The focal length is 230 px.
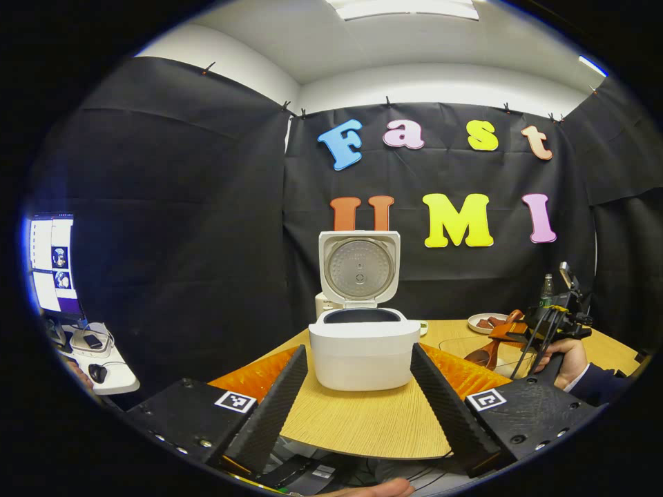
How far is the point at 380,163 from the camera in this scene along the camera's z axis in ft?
3.47

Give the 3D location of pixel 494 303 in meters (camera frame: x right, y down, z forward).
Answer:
(0.777, 0.306, 0.821)

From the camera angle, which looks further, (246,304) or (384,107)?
(384,107)

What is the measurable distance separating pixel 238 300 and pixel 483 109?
5.872 feet

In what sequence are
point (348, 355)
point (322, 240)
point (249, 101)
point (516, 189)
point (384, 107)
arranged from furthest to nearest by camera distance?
1. point (384, 107)
2. point (249, 101)
3. point (516, 189)
4. point (322, 240)
5. point (348, 355)

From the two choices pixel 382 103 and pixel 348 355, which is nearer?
pixel 348 355

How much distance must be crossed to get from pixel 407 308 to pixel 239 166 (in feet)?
3.64

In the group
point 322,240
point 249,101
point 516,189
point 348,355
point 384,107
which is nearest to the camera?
point 348,355

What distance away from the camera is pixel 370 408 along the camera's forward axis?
1.027 ft

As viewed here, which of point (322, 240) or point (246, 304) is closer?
point (322, 240)

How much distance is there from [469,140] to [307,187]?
37.20 inches

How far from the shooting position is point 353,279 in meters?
0.62

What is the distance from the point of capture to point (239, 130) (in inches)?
34.67

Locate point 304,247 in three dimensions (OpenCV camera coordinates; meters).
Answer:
(-0.137, -0.006, 1.117)

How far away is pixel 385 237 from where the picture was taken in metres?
0.59

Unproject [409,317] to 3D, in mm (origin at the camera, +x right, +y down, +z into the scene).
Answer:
(369, 382, 962)

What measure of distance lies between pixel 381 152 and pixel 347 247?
2.509ft

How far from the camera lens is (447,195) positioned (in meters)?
0.95

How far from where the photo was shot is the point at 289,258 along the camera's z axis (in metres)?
1.14

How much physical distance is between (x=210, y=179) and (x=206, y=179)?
0.069 feet

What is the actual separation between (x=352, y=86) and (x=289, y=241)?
1363mm

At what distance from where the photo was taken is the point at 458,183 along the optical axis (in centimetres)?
92.8

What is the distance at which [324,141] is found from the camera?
3.730 ft
